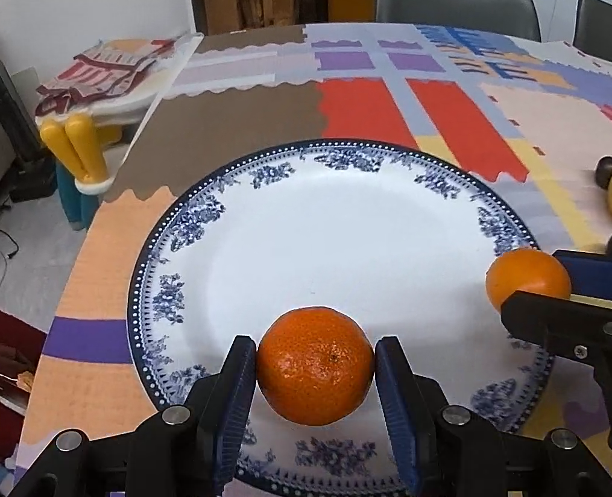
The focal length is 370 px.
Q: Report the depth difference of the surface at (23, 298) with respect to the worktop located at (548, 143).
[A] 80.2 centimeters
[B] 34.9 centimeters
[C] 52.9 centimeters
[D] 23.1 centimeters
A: A
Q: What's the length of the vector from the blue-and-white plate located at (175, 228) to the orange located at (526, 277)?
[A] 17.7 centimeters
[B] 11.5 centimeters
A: A
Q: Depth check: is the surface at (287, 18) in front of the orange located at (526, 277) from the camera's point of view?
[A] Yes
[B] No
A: B
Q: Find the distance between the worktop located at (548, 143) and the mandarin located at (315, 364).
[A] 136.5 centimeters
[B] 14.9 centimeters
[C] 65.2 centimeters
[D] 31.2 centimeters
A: D
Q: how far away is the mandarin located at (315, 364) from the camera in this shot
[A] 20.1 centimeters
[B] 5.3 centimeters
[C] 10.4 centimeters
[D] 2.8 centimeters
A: C
